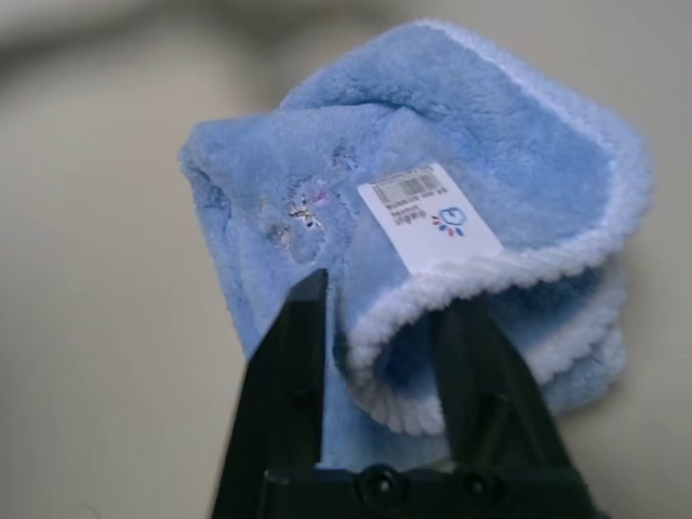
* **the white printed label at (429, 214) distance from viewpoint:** 13cm
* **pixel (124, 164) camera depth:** 24cm
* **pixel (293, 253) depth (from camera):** 15cm
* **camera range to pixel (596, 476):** 14cm
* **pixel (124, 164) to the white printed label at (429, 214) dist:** 19cm
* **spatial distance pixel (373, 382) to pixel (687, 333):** 12cm
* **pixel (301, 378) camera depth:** 8cm
